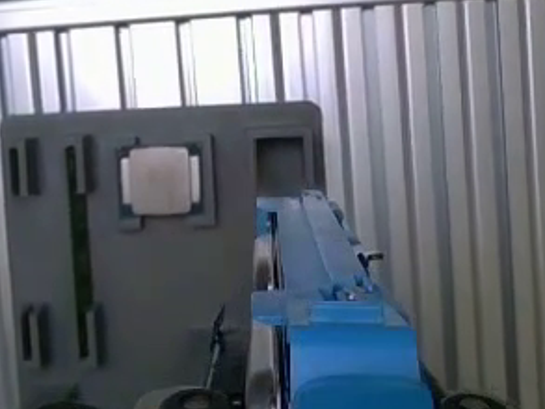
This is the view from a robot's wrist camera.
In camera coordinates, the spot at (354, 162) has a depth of 476 mm.
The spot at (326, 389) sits 104 mm from the camera.
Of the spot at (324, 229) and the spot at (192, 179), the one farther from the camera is the spot at (192, 179).
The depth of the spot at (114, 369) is 487 mm.
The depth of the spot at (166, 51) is 462 mm.
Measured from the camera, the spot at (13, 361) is 494 mm away.
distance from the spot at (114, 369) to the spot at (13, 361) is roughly 69 mm
